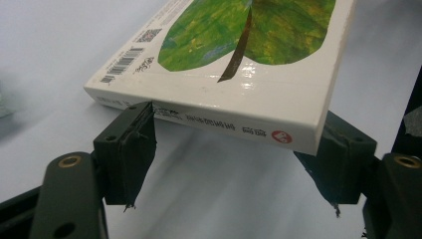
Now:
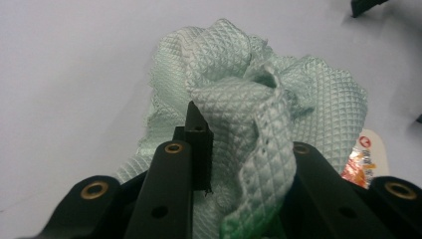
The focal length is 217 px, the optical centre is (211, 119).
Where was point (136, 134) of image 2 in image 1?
out of view
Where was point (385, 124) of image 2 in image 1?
out of view
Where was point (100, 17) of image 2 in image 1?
out of view
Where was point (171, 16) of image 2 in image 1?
out of view
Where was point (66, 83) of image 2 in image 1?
out of view
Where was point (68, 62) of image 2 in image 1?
out of view
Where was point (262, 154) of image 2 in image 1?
out of view
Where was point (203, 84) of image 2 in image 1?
out of view
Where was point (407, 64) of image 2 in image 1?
out of view
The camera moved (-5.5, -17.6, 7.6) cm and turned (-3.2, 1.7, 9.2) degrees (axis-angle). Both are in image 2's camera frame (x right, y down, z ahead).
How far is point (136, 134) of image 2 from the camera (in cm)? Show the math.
Match in image 1: out of view, so can't triangulate
Depth ≈ 12.5 cm
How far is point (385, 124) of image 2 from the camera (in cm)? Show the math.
Match in image 1: out of view, so can't triangulate
Depth ≈ 14.1 cm
